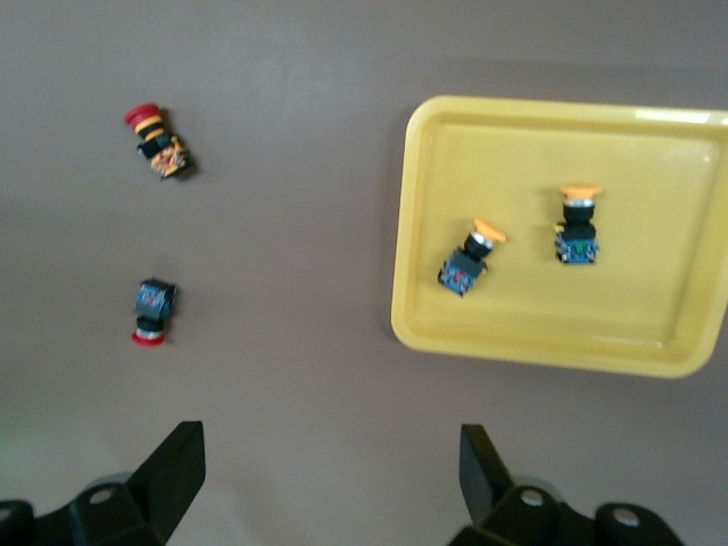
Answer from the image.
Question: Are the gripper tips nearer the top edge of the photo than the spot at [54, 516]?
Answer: Yes.

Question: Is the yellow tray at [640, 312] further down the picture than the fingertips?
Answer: No.

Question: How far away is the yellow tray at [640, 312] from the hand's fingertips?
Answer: Approximately 439 mm.

